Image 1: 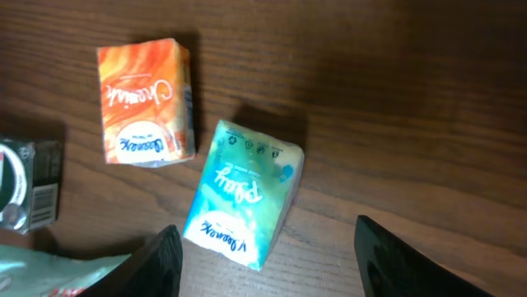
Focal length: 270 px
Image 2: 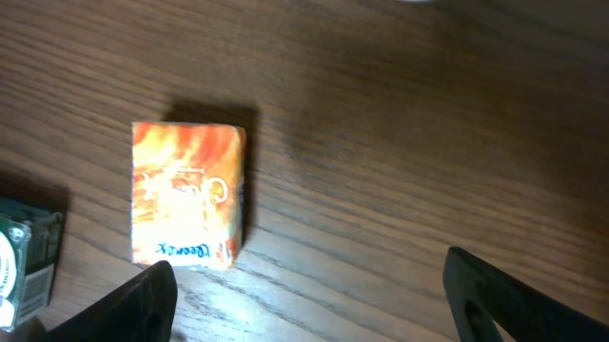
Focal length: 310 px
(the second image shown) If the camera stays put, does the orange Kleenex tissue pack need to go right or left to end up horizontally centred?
Right.
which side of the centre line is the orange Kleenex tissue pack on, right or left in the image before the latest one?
Left.
